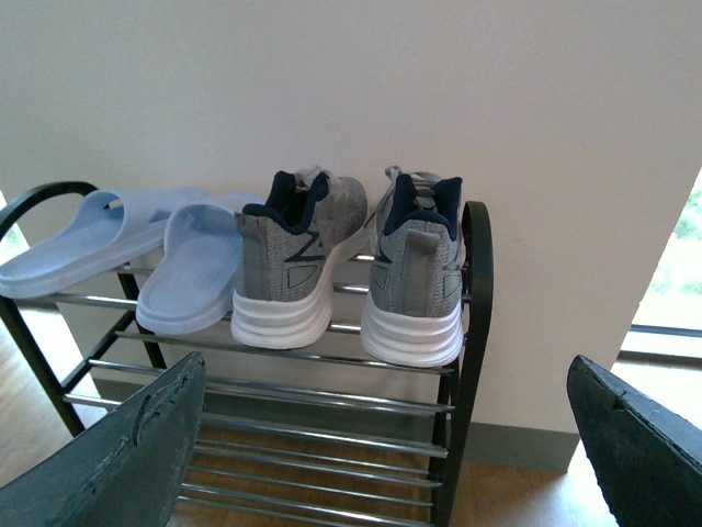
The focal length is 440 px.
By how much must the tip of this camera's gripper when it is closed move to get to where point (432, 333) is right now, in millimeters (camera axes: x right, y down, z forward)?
(53, 26, 229)

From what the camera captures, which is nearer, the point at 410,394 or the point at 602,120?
the point at 602,120

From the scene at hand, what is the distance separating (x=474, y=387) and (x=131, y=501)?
30.1 cm

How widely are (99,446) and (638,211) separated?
601mm

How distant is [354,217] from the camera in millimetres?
463

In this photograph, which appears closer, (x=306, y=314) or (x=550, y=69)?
(x=306, y=314)

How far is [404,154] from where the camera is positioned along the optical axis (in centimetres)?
52.5

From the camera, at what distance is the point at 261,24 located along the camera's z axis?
18.65 inches

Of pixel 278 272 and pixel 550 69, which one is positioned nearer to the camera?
pixel 278 272

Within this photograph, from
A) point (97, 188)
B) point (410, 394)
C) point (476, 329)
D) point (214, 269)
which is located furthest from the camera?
point (410, 394)

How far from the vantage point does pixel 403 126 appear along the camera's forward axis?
0.509m

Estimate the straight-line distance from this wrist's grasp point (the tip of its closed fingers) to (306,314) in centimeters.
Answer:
26.7

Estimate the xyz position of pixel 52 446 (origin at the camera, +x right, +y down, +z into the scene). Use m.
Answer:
(-0.600, 0.357, 0.867)

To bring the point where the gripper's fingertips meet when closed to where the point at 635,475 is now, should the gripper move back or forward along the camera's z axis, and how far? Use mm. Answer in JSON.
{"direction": "back", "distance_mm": 23}

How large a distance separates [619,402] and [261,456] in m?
0.869

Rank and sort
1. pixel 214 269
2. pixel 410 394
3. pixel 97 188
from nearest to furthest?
1. pixel 214 269
2. pixel 97 188
3. pixel 410 394

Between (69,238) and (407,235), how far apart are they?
1.225ft

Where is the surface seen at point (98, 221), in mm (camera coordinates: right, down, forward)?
(-288, -54, 494)

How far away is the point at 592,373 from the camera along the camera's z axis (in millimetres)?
89

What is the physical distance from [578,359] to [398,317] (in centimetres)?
23.4

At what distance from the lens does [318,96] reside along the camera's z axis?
0.504 m

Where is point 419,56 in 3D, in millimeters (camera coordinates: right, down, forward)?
(74, -229, 469)

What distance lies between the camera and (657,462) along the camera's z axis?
0.072 metres

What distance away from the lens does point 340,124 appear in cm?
51.7

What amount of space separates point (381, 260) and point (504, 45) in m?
0.294

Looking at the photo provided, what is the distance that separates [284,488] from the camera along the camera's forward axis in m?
0.803

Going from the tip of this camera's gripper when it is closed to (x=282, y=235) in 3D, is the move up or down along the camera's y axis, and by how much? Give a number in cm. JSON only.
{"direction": "up", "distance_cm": 4.7}
